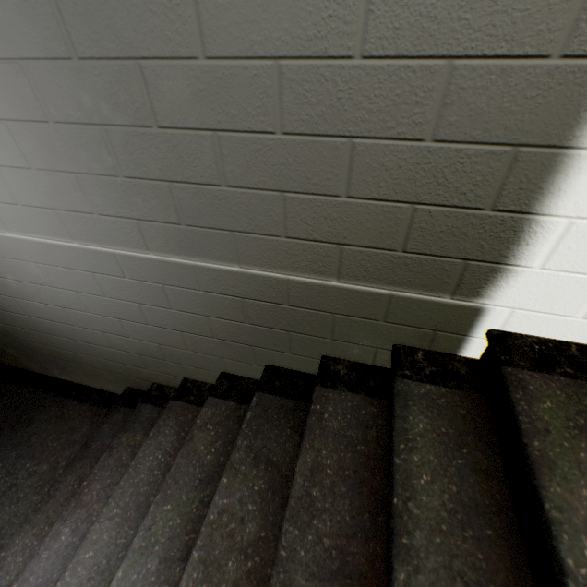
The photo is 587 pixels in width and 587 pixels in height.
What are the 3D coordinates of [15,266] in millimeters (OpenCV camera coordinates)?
(-1525, -150, 1618)

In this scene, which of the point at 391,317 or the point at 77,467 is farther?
the point at 77,467

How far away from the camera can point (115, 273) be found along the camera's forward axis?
1.43 meters

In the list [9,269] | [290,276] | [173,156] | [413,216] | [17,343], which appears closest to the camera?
[413,216]

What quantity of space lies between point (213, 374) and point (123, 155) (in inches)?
50.2

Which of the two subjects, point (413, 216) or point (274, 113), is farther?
point (413, 216)

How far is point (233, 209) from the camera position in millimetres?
1034

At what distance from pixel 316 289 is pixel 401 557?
826 mm

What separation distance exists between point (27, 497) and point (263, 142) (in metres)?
2.61

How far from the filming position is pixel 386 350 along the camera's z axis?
1.30 meters

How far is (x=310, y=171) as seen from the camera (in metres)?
0.88

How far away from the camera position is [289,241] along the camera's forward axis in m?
1.06

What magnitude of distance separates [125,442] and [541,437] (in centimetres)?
205

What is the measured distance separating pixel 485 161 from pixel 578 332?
2.33 ft

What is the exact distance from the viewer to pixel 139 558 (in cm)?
114

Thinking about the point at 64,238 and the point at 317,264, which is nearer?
the point at 317,264

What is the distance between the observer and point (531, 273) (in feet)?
2.99

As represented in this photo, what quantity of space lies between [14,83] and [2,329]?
2.05 meters

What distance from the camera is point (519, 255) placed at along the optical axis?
88cm

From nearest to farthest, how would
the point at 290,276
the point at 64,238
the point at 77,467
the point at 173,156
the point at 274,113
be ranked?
the point at 274,113
the point at 173,156
the point at 290,276
the point at 64,238
the point at 77,467

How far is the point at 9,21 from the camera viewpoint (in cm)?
83

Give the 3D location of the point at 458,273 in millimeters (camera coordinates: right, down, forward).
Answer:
(543, -66, 973)

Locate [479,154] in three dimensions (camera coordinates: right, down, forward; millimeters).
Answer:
(470, -352, 747)
